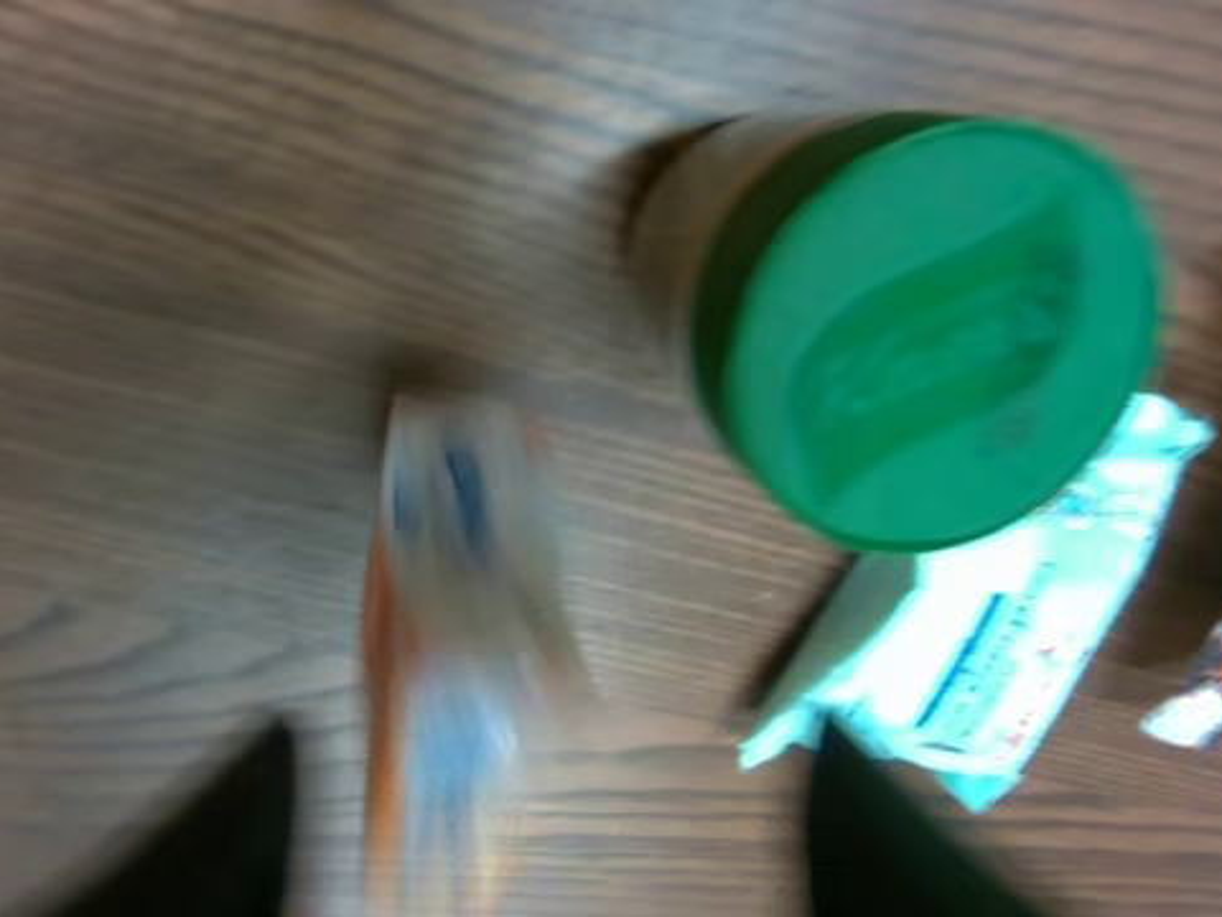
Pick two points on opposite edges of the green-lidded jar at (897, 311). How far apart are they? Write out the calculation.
Real size ≈ 6.5 cm
Opposite edges: (897, 113), (897, 551)
Size in pixels = 551 - 113 = 438 px
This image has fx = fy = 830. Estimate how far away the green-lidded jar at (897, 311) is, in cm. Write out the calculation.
Depth = focal length · real size / size in pixels = 830 · 6.5 / 438 = 12.3 cm
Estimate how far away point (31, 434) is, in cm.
20.2
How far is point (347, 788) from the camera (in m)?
0.249
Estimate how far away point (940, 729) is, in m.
0.220
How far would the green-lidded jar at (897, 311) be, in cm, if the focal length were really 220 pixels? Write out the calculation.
Depth = focal length · real size / size in pixels = 220 · 6.5 / 438 = 3.3 cm
